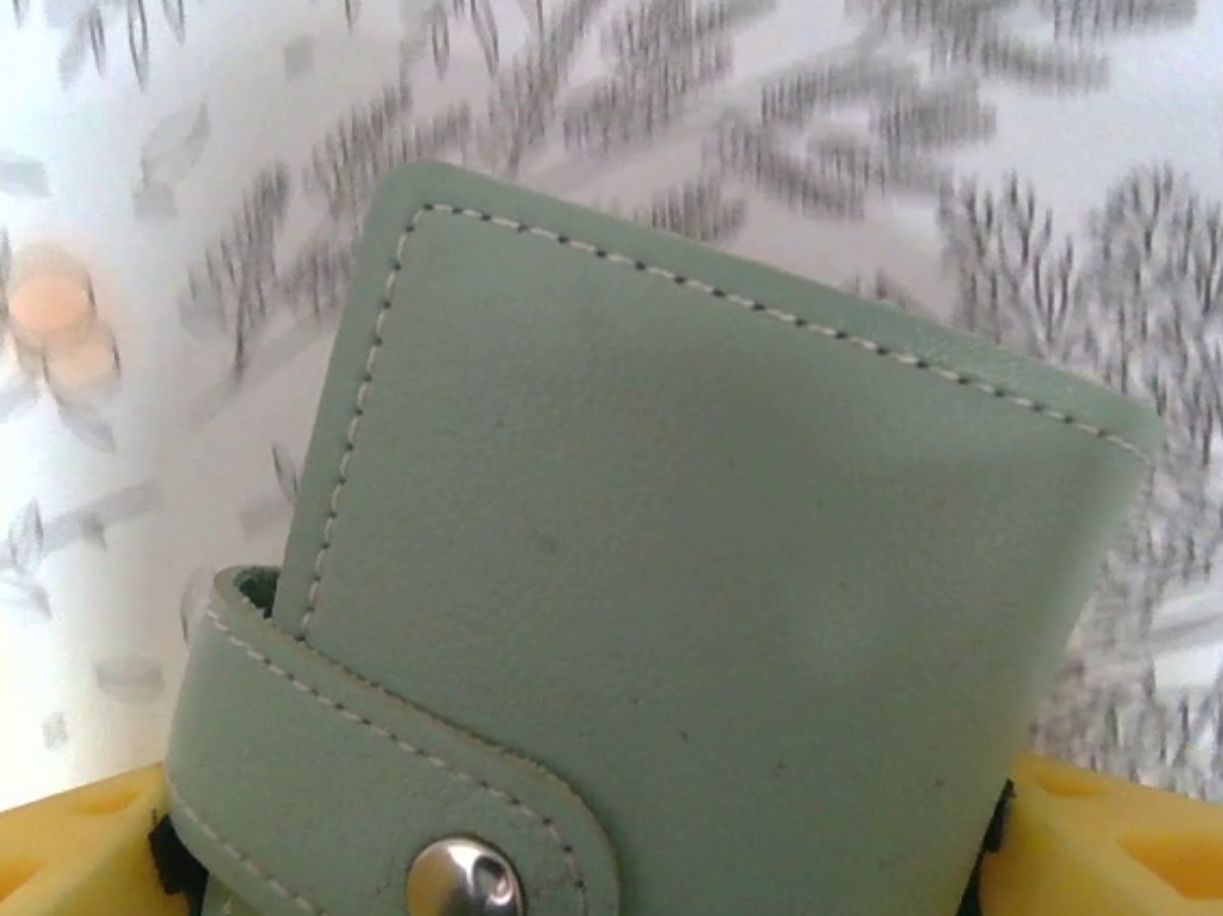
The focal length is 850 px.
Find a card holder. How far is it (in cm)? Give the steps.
Location: (694, 603)
Edge pixels: (297, 510), (998, 799)
Span in the image = √((998 − 297)² + (799 − 510)²) = 758 px
Actual span ≈ 6.2 cm
Distance = focal length × actual span / span in the image = 850 × 6.2 / 758 = 7.0 cm
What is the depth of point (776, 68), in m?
0.09
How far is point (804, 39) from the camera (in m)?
0.09
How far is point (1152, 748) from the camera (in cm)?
9.2
